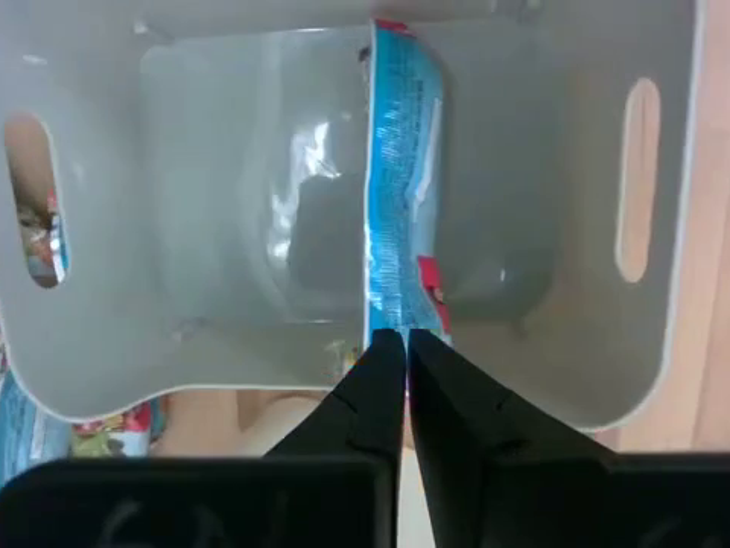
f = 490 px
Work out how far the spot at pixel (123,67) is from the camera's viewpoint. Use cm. 19.3 centimeters
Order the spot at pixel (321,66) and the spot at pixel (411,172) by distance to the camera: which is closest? the spot at pixel (411,172)
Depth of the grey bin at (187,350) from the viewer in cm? 19.4 centimeters
